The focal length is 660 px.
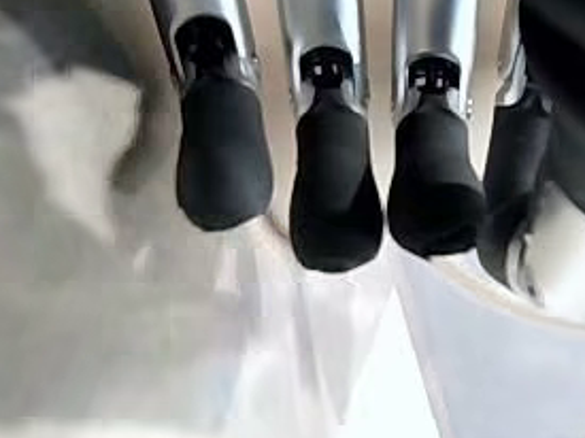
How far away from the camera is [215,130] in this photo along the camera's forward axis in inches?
4.76

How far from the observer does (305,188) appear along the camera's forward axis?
0.127 meters

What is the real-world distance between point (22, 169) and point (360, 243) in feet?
0.191

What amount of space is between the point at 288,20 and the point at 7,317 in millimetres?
73

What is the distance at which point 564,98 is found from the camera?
6.9cm

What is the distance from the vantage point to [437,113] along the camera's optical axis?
0.446ft

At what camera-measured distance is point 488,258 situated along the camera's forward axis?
0.117 metres

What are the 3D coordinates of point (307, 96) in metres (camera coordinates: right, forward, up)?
(0.003, 0.139, 0.026)

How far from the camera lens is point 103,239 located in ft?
0.442

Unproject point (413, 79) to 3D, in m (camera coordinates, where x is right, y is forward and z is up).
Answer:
(0.026, 0.139, 0.030)

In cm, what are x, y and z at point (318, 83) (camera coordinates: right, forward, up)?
(0.5, 13.9, 2.8)

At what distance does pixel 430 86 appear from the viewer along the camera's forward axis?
0.450ft

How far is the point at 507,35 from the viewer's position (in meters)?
0.144

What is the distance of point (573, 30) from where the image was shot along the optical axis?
64 millimetres

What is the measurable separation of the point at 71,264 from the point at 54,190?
0.044 feet
